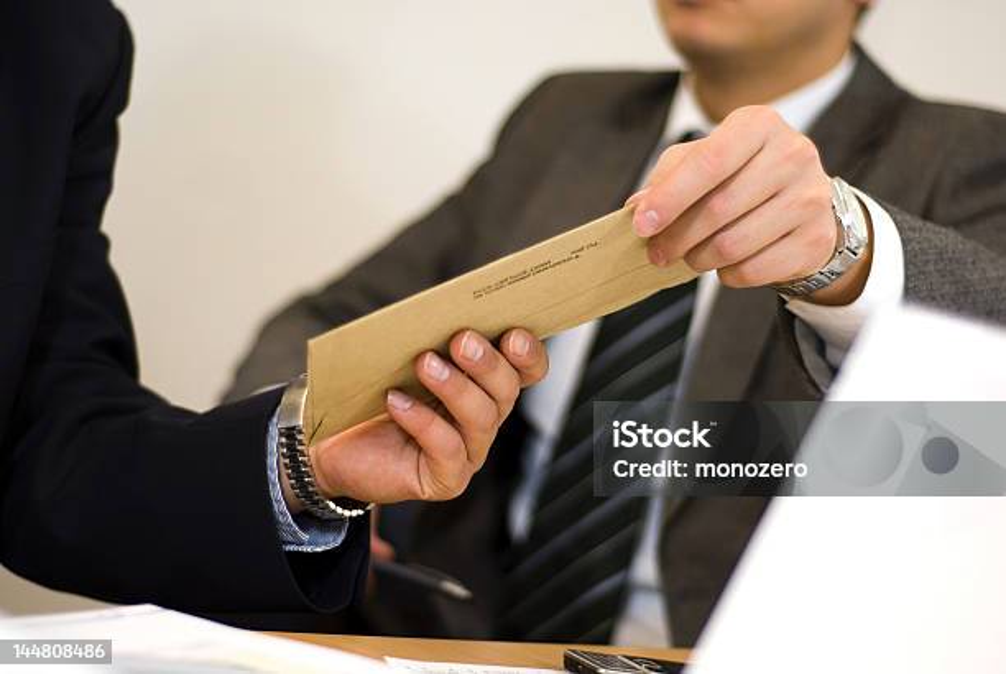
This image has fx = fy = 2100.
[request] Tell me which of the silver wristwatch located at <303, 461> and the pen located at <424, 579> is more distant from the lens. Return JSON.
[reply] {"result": "pen"}
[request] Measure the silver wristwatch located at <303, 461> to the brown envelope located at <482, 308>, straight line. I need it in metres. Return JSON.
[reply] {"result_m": 0.165}
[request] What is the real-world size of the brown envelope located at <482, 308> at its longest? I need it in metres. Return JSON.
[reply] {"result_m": 0.186}
